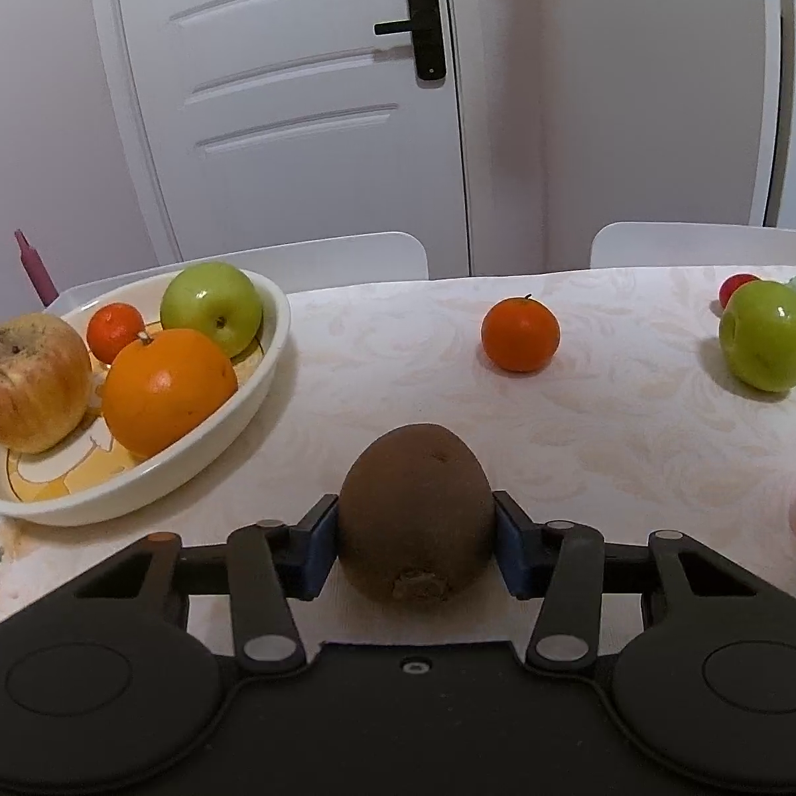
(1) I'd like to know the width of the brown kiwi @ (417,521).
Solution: 4.3 cm
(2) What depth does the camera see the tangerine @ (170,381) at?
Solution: 17.1 cm
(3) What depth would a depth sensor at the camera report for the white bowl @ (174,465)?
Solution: 16.4 cm
